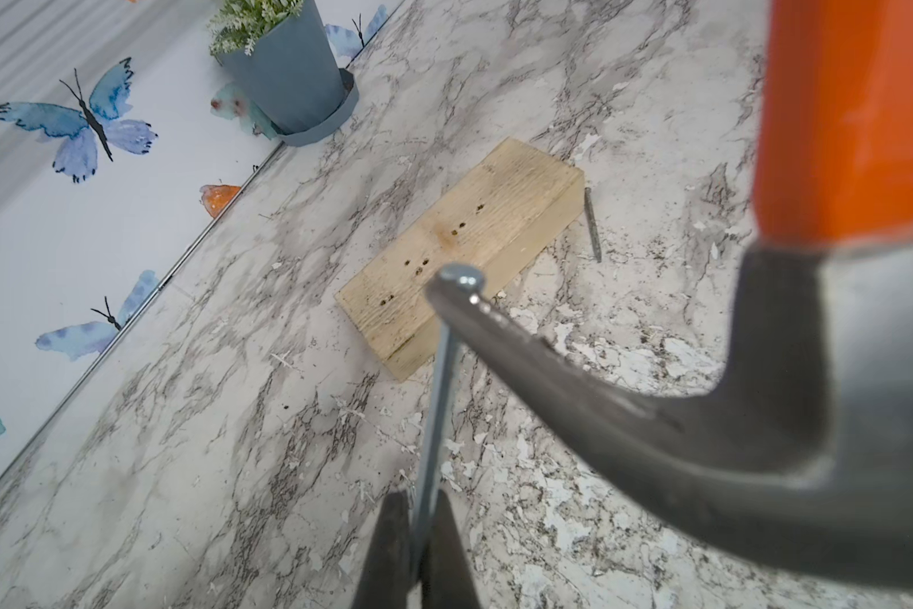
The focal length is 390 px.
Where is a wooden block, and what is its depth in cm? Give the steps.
Position in the image: (494, 221)
Edges: (367, 340), (559, 161)
Span in the image = sqrt((559 - 367)^2 + (340 - 161)^2) = 262 px
Real span: about 19.8 cm
Depth = focal length * real span / span in the image = 390 * 19.8 / 262 = 29.5 cm
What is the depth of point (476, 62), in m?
0.477
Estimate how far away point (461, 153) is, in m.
0.406
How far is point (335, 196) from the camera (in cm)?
44.5
